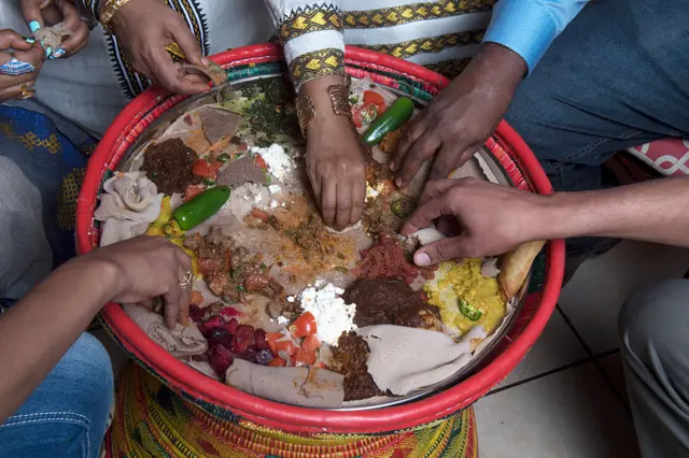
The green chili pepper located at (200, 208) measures 1.2 in across.
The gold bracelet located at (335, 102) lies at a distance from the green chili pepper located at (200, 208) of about 8.5 in.
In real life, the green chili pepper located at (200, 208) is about 3.0 in long.
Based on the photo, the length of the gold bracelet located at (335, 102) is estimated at 2.7 in.
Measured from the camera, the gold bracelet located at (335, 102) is 46.4 in away.
